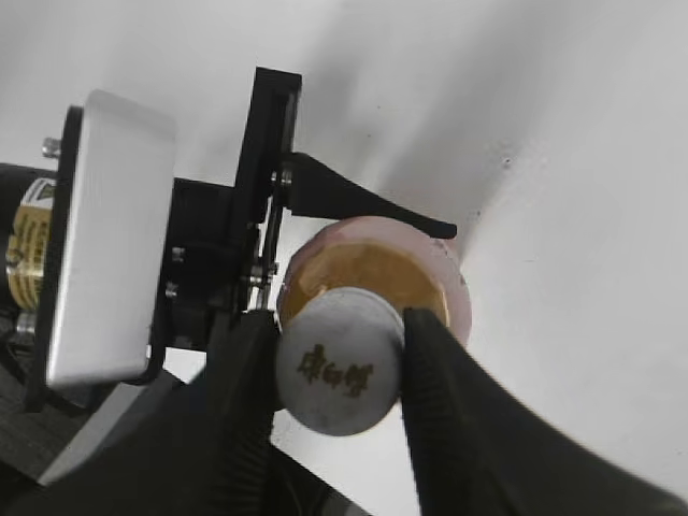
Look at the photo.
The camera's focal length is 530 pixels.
from the fingertips, is the white cap under 10 millimeters away
no
